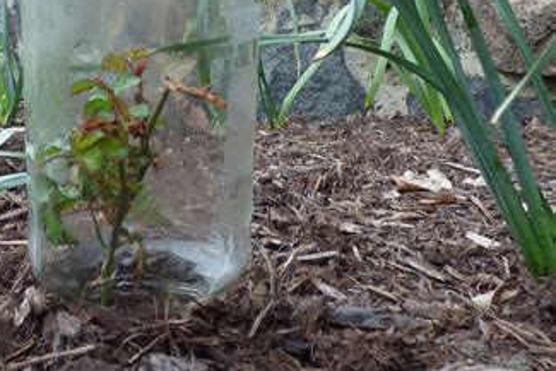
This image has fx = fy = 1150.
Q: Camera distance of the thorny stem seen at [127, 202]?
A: 67.8cm
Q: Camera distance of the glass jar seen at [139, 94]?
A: 66.0cm
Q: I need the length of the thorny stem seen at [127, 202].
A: 13.2cm
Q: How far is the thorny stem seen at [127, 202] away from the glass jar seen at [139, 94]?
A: 6.6cm
